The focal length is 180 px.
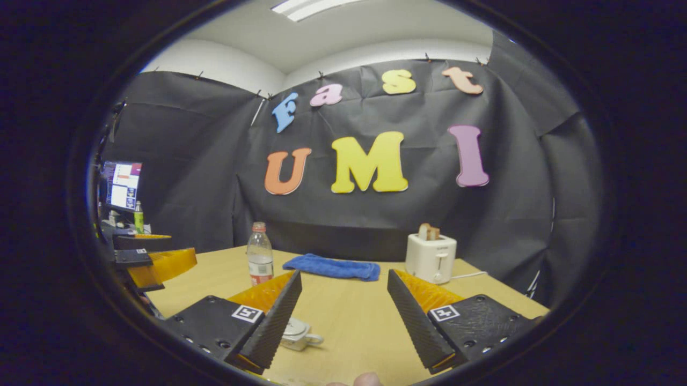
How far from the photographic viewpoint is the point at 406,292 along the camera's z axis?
3.92 inches

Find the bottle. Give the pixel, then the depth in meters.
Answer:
(259,254), 0.317 meters

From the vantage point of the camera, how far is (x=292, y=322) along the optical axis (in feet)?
0.831

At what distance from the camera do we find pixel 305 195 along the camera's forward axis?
86.2 centimetres

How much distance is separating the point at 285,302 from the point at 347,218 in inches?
26.36

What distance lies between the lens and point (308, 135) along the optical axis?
94.8cm

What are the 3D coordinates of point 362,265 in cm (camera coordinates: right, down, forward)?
(6.7, 29.8, 61.6)

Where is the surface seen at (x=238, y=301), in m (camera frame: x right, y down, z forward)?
(-0.069, 0.076, 0.074)

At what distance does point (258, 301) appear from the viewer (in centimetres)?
8.3

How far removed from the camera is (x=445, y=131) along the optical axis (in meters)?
0.620

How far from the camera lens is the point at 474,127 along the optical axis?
1.756 feet

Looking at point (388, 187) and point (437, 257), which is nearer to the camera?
point (437, 257)

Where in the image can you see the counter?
(349, 316)

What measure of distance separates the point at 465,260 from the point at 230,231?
1372mm

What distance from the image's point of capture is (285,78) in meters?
1.684

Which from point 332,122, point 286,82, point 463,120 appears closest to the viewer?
point 463,120

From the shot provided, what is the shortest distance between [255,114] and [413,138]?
52.29 inches

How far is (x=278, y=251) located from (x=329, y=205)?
40.1cm

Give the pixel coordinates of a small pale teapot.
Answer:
[300,332]

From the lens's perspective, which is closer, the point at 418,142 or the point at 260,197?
the point at 418,142
